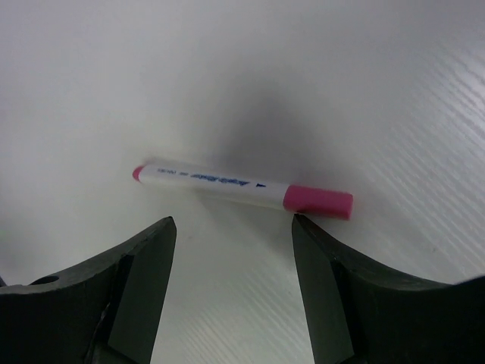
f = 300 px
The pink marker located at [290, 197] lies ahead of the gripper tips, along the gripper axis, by 0.6 cm.
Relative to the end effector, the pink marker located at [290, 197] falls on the right.
